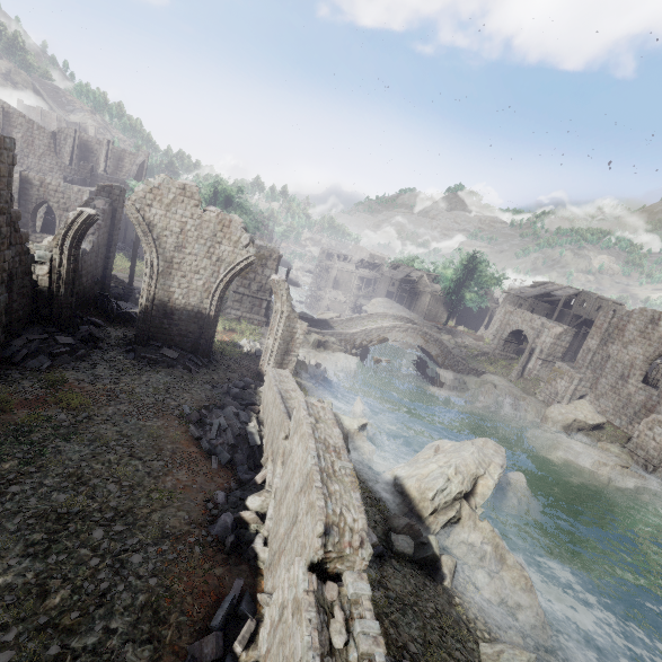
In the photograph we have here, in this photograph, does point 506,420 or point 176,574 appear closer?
point 176,574

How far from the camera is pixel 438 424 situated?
26.4m

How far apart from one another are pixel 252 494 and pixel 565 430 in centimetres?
2881

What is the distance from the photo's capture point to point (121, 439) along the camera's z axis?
990cm

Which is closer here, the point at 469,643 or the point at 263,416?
the point at 469,643

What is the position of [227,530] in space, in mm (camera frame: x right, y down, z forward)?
(-2256, 4357, 7713)

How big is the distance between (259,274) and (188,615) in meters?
23.5

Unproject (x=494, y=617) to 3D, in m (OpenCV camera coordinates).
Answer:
(4.61, 8.08, 9.88)

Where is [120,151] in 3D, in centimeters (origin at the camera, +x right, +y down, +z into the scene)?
(-3228, -2735, 5633)

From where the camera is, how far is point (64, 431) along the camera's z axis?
9.61 m

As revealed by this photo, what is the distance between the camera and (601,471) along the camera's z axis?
2285cm

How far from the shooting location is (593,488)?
21.8 meters

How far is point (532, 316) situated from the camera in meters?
39.5

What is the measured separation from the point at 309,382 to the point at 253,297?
29.2 ft

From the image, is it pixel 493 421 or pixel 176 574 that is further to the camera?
pixel 493 421

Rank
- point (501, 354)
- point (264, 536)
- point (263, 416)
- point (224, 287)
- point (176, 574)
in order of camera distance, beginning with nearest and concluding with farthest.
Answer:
1. point (176, 574)
2. point (264, 536)
3. point (263, 416)
4. point (224, 287)
5. point (501, 354)

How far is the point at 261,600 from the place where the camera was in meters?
6.32

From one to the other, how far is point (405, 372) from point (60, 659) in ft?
109

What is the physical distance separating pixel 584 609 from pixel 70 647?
53.0 feet

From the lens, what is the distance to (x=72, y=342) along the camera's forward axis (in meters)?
14.6

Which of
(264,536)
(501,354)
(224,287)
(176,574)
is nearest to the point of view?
(176,574)

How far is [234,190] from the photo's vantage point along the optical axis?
5400cm

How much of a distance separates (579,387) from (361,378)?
19811 mm
